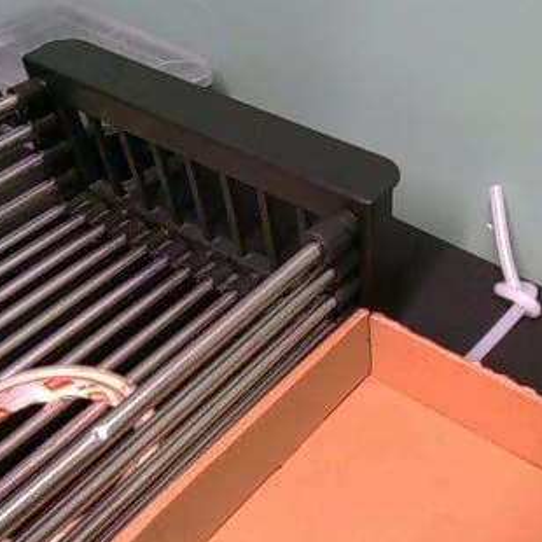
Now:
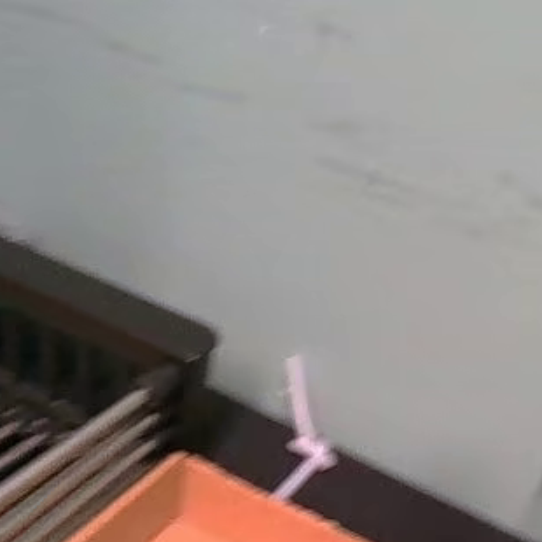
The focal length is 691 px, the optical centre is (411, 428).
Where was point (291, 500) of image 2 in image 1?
[487, 362]
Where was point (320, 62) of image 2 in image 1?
out of view
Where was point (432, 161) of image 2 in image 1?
out of view
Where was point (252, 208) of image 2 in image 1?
[437, 0]
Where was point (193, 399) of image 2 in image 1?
[375, 247]
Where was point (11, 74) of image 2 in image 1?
out of view
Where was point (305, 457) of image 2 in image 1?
[509, 304]
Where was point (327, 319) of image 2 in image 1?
[533, 135]
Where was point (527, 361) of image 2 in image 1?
out of view
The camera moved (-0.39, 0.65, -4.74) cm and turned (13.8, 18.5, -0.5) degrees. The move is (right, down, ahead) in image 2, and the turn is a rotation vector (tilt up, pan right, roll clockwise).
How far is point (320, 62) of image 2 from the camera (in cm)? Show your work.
In image 1: out of view, so can't triangulate
Depth by eye ≈ 32.7 cm
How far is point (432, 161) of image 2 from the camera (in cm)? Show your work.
In image 1: out of view, so can't triangulate
Depth by eye ≈ 32.9 cm
